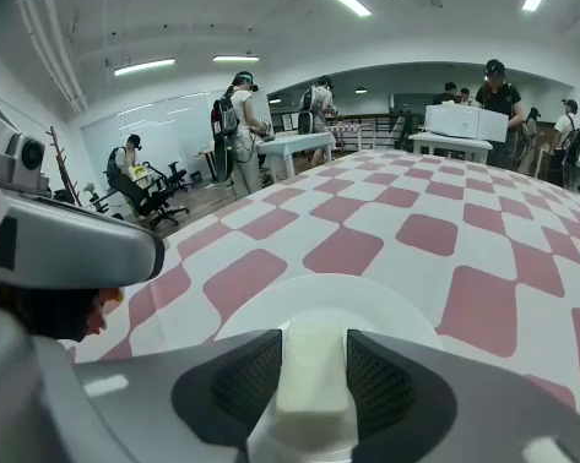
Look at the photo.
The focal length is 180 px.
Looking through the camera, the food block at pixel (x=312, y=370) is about 8 centimetres away.
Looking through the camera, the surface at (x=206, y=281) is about 20 centimetres away.
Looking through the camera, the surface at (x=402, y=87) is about 346 centimetres away.
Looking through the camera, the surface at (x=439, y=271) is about 14 centimetres away.
